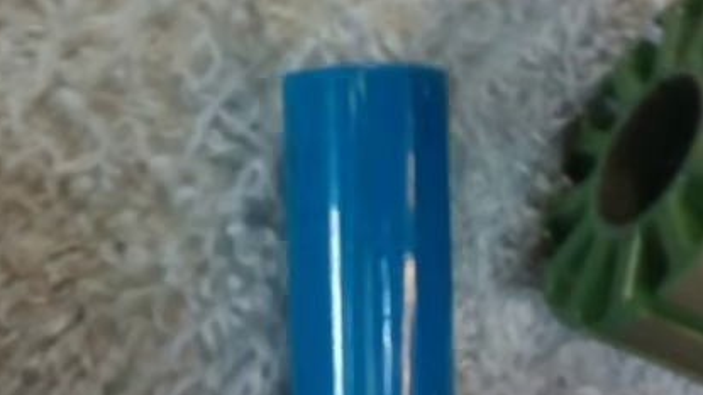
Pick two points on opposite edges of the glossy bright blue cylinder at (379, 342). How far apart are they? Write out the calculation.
Real size ~ 1.5 cm
Edges: (289, 345), (451, 341)
Size in the image = sqrt((451 - 289)**2 + (345 - 341)**2) = 162 px
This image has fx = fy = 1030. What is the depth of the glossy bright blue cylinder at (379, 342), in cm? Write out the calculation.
Depth = focal length * real size / size in the image = 1030 * 1.5 / 162 = 9.5 cm
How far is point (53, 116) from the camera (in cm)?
11.1
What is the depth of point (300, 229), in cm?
9.1
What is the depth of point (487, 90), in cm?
12.1
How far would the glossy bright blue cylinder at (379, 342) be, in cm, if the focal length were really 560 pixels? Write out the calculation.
Depth = focal length * real size / size in the image = 560 * 1.5 / 162 = 5.2 cm
